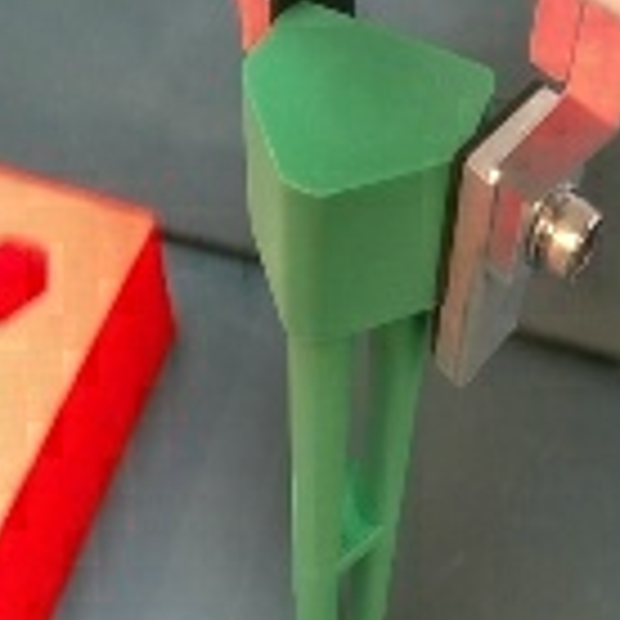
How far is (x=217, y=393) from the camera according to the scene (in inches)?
11.89

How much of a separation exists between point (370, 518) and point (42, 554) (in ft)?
0.401

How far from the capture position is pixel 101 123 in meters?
0.350

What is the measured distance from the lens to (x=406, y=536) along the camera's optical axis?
264 millimetres

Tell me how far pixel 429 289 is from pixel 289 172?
0.102 ft

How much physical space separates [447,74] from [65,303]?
18.0cm

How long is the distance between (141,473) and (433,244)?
0.192 m

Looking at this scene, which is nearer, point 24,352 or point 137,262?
point 24,352

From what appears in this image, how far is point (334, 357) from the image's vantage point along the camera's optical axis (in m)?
0.134

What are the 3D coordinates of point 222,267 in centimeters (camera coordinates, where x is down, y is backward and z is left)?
(-1.5, -34.1, 4.1)

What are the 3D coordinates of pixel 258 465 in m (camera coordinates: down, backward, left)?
(0.047, -0.282, 0.021)

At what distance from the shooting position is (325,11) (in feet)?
0.443

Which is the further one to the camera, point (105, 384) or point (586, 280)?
point (586, 280)

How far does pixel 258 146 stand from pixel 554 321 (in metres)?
0.220

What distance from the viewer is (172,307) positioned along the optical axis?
32.8cm

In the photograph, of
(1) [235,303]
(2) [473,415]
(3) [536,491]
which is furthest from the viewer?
(1) [235,303]

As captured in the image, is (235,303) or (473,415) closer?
(473,415)

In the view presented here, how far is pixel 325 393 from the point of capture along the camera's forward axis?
13.8 cm

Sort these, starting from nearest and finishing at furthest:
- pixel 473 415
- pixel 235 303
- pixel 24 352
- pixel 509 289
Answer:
pixel 509 289 < pixel 24 352 < pixel 473 415 < pixel 235 303

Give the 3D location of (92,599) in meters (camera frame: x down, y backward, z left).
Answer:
(0.079, -0.253, 0.079)

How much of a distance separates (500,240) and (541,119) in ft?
0.050

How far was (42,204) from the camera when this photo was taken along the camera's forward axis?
0.951 ft

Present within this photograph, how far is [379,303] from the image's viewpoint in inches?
4.88
